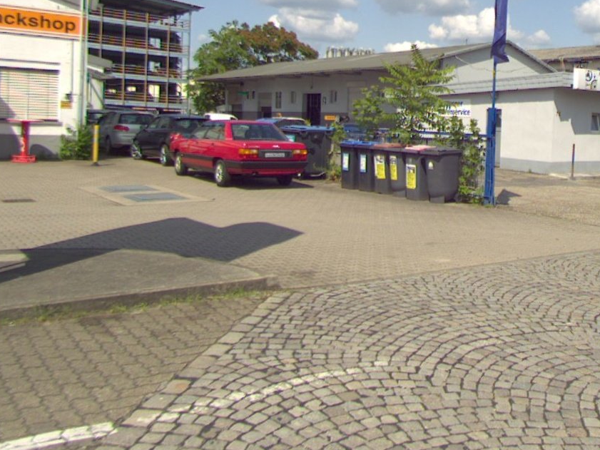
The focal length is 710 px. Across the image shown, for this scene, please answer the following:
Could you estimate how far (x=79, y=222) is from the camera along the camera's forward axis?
10554mm

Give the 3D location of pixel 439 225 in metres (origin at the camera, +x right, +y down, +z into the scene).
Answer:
(2.10, 0.02, 10.52)

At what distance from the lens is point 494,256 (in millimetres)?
7859

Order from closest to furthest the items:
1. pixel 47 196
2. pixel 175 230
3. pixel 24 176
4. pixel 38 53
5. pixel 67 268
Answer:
pixel 67 268
pixel 175 230
pixel 47 196
pixel 24 176
pixel 38 53

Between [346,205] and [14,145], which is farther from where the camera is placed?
[14,145]

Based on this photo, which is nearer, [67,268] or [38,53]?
[67,268]

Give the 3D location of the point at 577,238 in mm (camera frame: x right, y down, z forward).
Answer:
(3741, 212, 9196)

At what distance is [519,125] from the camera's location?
74.0ft

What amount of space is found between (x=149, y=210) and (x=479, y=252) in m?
5.94

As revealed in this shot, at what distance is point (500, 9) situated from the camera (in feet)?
38.3

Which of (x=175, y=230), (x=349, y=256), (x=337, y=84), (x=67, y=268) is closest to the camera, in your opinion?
(x=67, y=268)

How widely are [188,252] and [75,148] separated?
14794 millimetres

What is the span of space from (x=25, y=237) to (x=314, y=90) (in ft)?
163

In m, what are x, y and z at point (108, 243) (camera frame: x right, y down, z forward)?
(-2.12, 0.18, 8.71)

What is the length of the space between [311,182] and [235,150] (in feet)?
7.93

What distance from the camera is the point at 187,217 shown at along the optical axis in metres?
11.3

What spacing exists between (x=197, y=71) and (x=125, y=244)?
222 feet

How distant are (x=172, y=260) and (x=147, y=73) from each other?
76.0m

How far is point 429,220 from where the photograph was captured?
11045 millimetres

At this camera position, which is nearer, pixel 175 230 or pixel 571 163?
pixel 175 230

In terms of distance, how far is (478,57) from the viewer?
44.7 metres

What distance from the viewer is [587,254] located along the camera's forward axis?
7.76 metres

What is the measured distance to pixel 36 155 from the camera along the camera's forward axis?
21.3 meters
